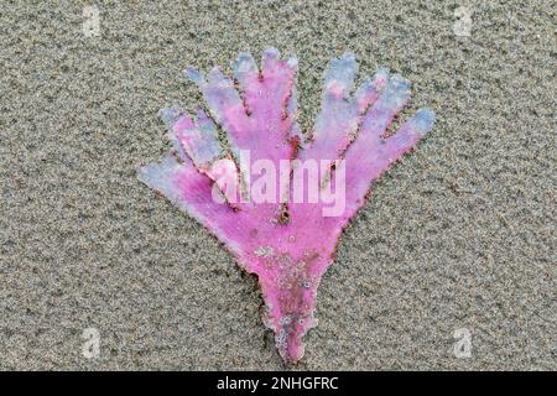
The estimated depth of the beach debris at column 282, row 172 from the camera is 51.4 centimeters.
The camera sees the spot at pixel column 215, row 201 at a depth of 51.5 centimeters.
The camera depth at the spot at pixel column 427, row 253 is 51.4 centimeters.
Looking through the camera, the spot at pixel column 443, row 136 is about 51.5 centimeters away.
Relative to the camera, the spot at pixel column 279, row 14 sits at a depth of 51.5 centimeters.
Measured in 3D, the distance from the spot at pixel column 427, row 253 to the beach debris at column 282, row 172 is 7.3 centimeters.
The direct distance between the spot at pixel column 215, row 201 and the spot at pixel column 279, row 14 works out to 8.8 centimeters.
